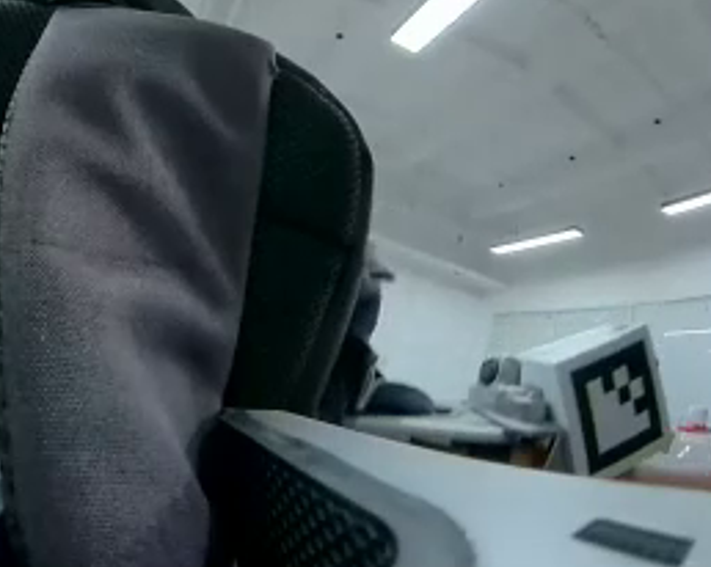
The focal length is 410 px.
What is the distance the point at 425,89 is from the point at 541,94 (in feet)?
3.59

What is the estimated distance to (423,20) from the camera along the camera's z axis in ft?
6.90

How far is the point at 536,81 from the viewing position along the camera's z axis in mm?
3701

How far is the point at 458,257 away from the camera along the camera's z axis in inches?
246.63

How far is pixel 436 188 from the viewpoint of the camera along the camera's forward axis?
19.565 ft

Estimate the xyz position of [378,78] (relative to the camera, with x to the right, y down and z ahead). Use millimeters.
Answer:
(318, -1911, 3827)

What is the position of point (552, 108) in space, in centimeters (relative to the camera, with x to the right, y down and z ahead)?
(200.6, -158.6, 403.2)

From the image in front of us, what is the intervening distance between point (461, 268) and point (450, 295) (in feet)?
1.65

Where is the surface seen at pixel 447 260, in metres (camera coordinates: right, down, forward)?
(1.283, -0.309, 6.170)

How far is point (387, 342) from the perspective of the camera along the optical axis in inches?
233.79

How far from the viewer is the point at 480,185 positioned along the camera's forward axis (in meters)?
5.73

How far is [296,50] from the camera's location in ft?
11.43

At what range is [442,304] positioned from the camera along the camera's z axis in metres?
6.51

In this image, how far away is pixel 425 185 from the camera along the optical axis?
5.96m
